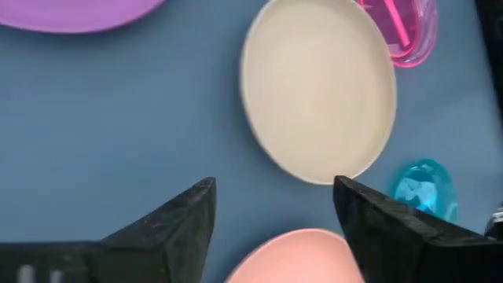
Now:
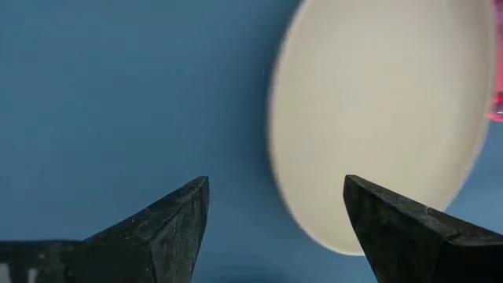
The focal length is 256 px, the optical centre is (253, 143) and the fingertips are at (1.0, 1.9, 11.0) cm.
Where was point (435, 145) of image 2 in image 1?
[366, 97]
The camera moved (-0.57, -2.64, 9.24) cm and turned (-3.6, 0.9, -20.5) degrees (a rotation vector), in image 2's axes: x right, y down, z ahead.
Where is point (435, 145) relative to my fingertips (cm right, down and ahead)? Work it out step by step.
Match in image 1: (366, 97)
Lens distortion: small
Corrected for the turn = (366, 97) rotated by (3.6, -0.9, 20.5) degrees = (374, 123)
Parallax in x = 374 - 435 = -61 px
Pixels from centre = 374 - 253 = 121 px
Depth = (focal length × move right - pixels from centre × move ahead) / parallax = (256 × (-0.57) - 121 × 9.24) / (-61) = (-145.92 - 1118.04) / (-61) = -1263.96 / (-61) = 20.7 cm
Right of the camera ≈ 14.9 cm
Down from the camera ≈ 0.2 cm
Offset = (right, down, depth) - fingertips = (14.9, 0.2, 20.7) - (1.0, 1.9, 11.0) = (13.9, -1.7, 9.7) cm
Between the fingers? no
